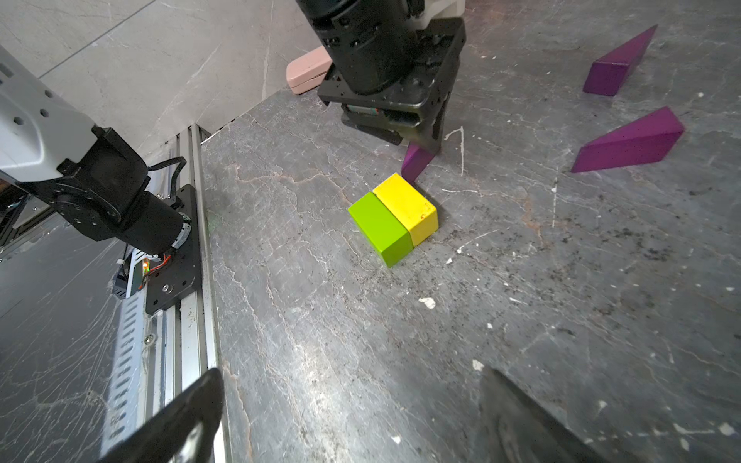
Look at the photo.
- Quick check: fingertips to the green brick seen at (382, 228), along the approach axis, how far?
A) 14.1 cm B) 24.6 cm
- A) 14.1 cm
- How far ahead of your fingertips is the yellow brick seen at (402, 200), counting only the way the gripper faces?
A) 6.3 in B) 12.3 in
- A) 6.3 in
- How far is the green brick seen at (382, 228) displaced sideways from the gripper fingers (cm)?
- right: 2.0 cm
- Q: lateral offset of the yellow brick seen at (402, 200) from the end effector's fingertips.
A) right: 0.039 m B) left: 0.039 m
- A) right: 0.039 m
